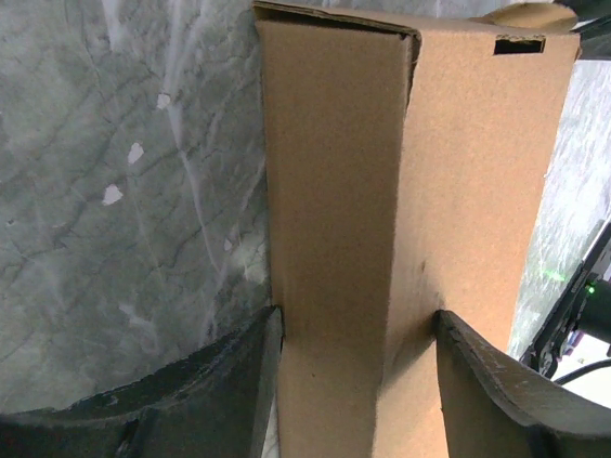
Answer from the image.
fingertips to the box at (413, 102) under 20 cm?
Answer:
Yep
